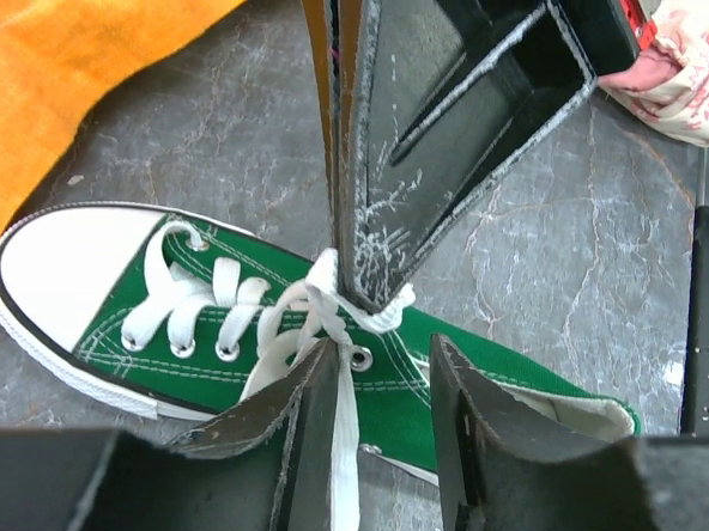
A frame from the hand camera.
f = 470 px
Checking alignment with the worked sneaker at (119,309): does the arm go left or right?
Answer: The worked sneaker at (119,309) is positioned to the gripper's left.
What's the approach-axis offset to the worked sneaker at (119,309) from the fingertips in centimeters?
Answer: Moving straight along its axis, the tool tip reaches the level of the worked sneaker at (119,309) after 2.5 cm.
